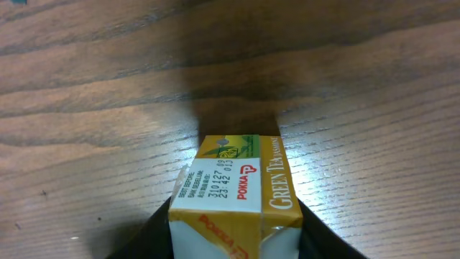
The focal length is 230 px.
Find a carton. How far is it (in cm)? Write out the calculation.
Location: (235, 215)
Opposite edges: (172, 197), (295, 197)
Apparent span = 295 - 172 = 123 px
Physical span ≈ 3.8 cm
Depth = focal length × physical span / apparent span = 230 × 3.8 / 123 = 7.1 cm
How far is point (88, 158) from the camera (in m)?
0.128
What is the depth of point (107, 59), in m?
0.108
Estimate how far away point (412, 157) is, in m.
0.111
